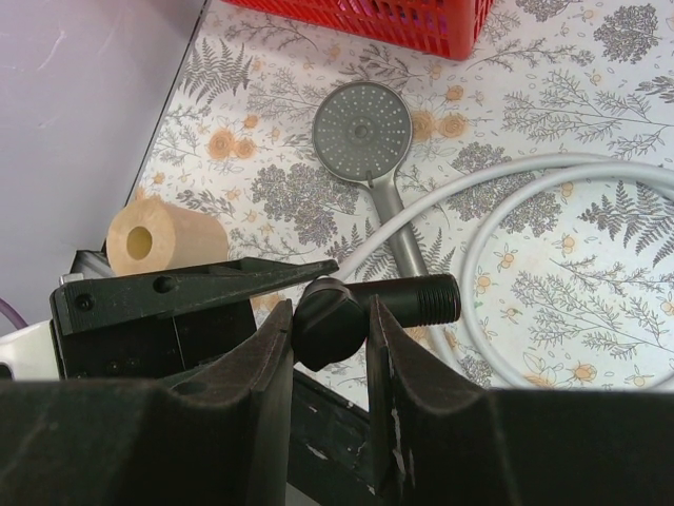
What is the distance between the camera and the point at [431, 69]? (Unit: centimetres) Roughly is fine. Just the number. 49
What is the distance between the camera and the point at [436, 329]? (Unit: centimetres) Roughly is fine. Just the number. 45
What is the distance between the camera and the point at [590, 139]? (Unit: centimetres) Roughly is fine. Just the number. 43
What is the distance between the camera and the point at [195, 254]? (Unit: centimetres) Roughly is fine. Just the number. 51
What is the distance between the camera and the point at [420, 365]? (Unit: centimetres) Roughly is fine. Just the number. 9
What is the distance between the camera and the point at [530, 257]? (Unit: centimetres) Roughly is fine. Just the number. 44
